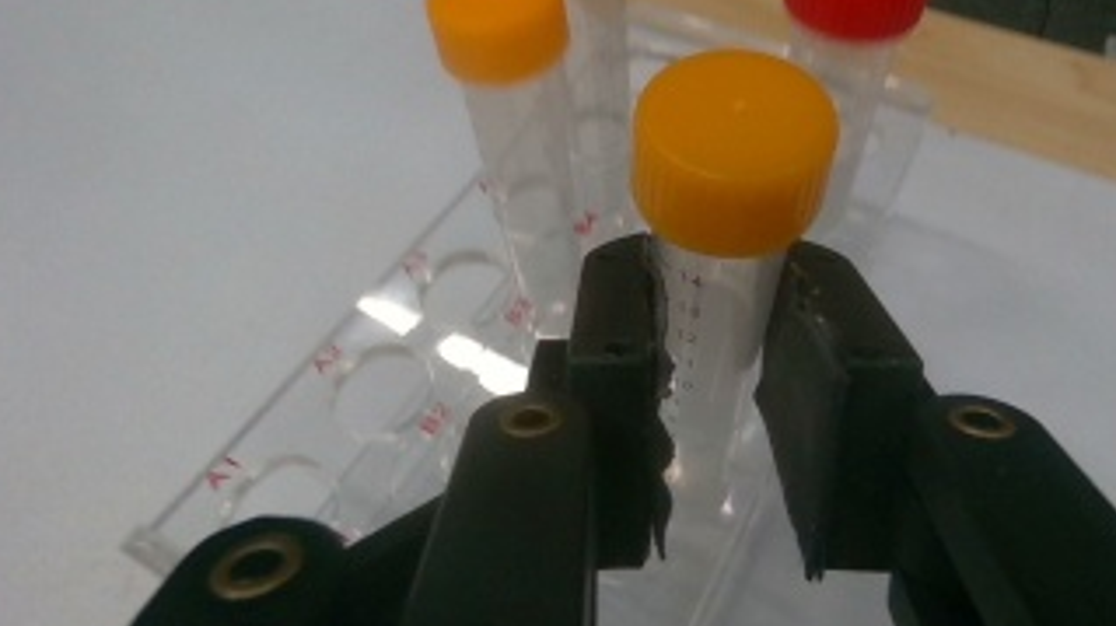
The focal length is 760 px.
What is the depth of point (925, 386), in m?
0.075
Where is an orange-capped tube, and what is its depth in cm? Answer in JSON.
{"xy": [495, 1], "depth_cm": 11.2}
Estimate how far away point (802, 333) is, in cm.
8.2
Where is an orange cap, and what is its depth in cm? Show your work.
Position in the image: (736, 117)
Edge pixels: (719, 253), (747, 55)
Apparent size = √((747 − 719)² + (253 − 55)²) = 200 px
Real size ≈ 1.7 cm
Distance from the camera = focal length × real size ÷ apparent size = 760 × 1.7 ÷ 200 = 6.5 cm
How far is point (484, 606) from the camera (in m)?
0.050
